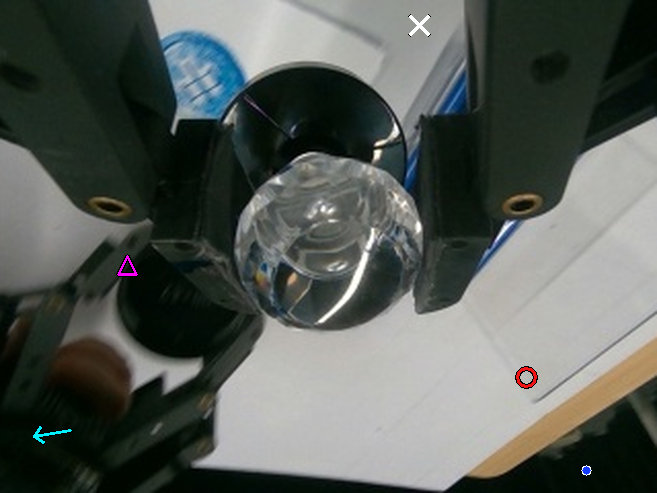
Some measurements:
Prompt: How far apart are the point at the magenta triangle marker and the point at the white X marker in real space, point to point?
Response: It's about 0.164 m.

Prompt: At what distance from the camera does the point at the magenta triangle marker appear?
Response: About 0.186 m.

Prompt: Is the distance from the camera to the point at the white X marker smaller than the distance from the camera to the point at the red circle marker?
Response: yes

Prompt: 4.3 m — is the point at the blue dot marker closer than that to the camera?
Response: yes

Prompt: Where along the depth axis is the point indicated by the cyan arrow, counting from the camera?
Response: The camera is 0.187 m from the point indicated by the cyan arrow.

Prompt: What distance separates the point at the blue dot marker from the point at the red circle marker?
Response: Approximately 2.232 m.

